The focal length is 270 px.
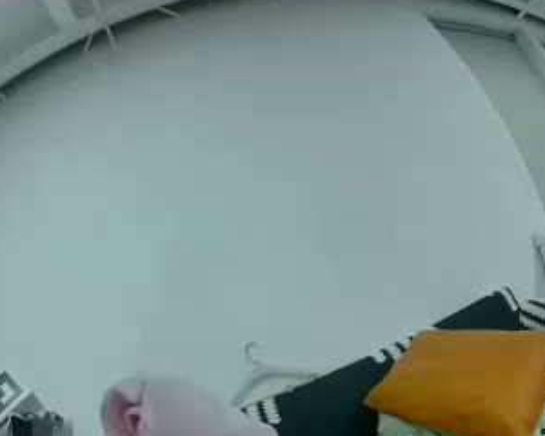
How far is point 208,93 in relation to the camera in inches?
53.08

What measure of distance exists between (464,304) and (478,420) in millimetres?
721

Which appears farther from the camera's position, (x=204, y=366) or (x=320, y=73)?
(x=320, y=73)

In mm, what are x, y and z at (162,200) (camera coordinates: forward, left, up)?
(1127, 454, 87)

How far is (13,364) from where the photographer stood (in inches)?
31.38

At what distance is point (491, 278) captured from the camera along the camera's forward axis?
1.12 meters

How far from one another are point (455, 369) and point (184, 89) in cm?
158.0

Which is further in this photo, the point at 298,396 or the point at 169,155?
the point at 169,155

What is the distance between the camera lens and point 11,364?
0.80 meters

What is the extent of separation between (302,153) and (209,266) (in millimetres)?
633

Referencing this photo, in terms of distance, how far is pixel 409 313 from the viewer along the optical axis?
102.7 centimetres

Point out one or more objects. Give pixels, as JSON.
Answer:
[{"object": "pink cloth", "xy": [162, 418]}]

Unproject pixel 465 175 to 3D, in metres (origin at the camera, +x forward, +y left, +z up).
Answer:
(1.315, -0.976, 0.267)

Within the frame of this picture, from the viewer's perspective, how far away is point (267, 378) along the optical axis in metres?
0.89

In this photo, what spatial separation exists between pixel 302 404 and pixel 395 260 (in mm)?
691

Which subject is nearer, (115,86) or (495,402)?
(495,402)

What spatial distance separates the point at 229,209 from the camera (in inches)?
44.46

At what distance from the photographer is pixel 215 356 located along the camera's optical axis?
908mm
